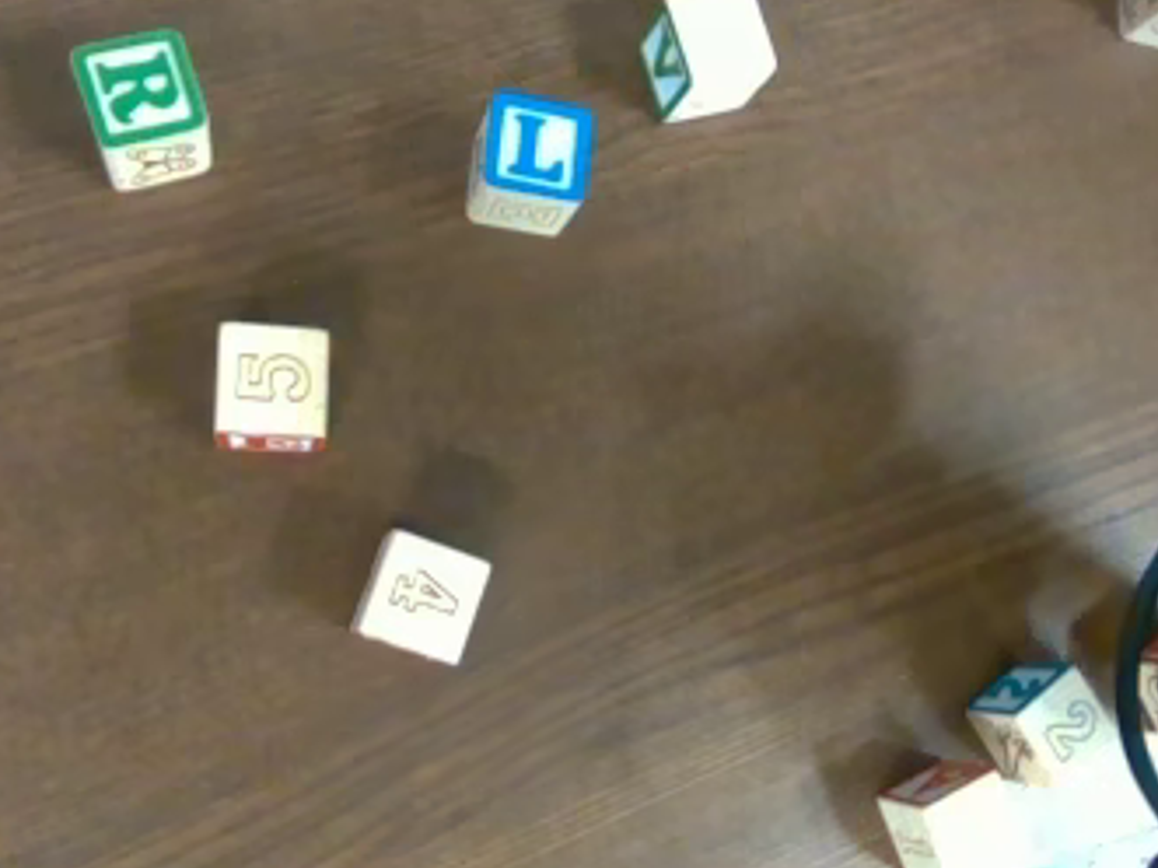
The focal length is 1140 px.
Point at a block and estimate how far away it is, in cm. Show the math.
Position in the image: (138, 71)
Endpoints: (91, 125), (202, 92)
Size in pixels = √((202 - 91)² + (125 - 92)²) = 116 px
Actual size ≈ 3.1 cm
Distance = focal length × actual size / size in pixels = 1140 × 3.1 / 116 = 30.5 cm
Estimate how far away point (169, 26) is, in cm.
34.6
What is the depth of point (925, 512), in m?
0.395
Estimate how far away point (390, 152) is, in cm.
35.9
